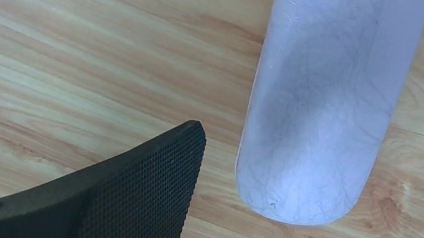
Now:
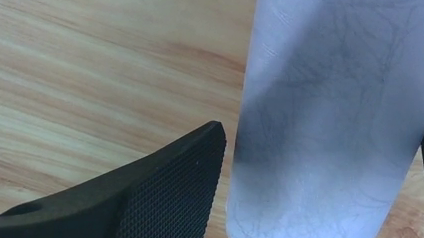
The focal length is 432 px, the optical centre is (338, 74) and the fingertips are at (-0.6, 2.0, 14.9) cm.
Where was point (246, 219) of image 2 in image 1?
[258, 162]
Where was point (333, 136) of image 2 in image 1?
[337, 72]
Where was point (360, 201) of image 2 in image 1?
[357, 136]
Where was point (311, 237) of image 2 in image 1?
[314, 175]
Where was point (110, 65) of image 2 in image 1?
[146, 34]
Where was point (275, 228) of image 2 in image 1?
[283, 168]
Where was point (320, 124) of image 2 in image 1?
[327, 60]
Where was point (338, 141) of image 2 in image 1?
[341, 77]
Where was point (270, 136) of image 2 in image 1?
[287, 74]
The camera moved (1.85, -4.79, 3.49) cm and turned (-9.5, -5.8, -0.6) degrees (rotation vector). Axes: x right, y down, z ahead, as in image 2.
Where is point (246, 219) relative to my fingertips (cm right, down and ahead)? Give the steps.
In image 1: (258, 162)
Lens distortion: small
Without the rotation = (258, 162) rotated by (9.5, 5.8, 0.6) degrees = (303, 88)
Disparity in y = 88 - 219 = -131 px
Pixels from centre = 88 - 74 = 14 px
Depth = (focal length × move down - pixels from centre × move ahead) / disparity = (432 × (-4.79) - 14 × 3.49) / (-131) = (-2069.28 - 48.86) / (-131) = -2118.14 / (-131) = 16.2 cm
Right of the camera = (x - centre x) × depth / focal length = (246 - 338) × 16.2 / 432 = -3.4 cm
Down from the camera = (y - centre y) × depth / focal length = (219 - 74) × 16.2 / 432 = 5.4 cm
Offset = (right, down, depth) - fingertips = (-3.4, 5.4, 16.2) - (-0.6, 2.0, 14.9) = (-2.8, 3.4, 1.3) cm
Would closing now pinch that exact spot? no
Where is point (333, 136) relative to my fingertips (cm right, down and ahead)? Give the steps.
In image 1: (337, 72)
Lens distortion: small
Without the rotation = (337, 72) rotated by (9.5, 5.8, 0.6) degrees = (382, 0)
Disparity in y = 0 - 136 = -136 px
Pixels from centre = 0 - 74 = -74 px
Depth = (focal length × move down - pixels from centre × move ahead) / disparity = (432 × (-4.79) - (-74) × 3.49) / (-136) = (-2069.28 - (-258.26)) / (-136) = -1811.02 / (-136) = 13.3 cm
Right of the camera = (x - centre x) × depth / focal length = (333 - 338) × 13.3 / 432 = -0.2 cm
Down from the camera = (y - centre y) × depth / focal length = (136 - 74) × 13.3 / 432 = 1.9 cm
Offset = (right, down, depth) - fingertips = (-0.2, 1.9, 13.3) - (-0.6, 2.0, 14.9) = (0.4, -0.1, -1.6) cm
Would closing now pinch that exact spot? maybe
